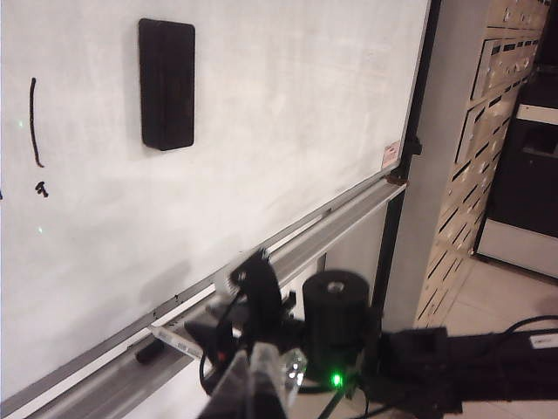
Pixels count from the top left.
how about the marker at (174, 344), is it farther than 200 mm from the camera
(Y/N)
Y
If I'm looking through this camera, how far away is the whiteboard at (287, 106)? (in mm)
613 mm
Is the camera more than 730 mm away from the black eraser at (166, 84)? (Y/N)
N
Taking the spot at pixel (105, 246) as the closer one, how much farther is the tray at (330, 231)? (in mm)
387 mm
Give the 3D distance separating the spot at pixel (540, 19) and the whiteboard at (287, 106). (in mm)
1687 mm
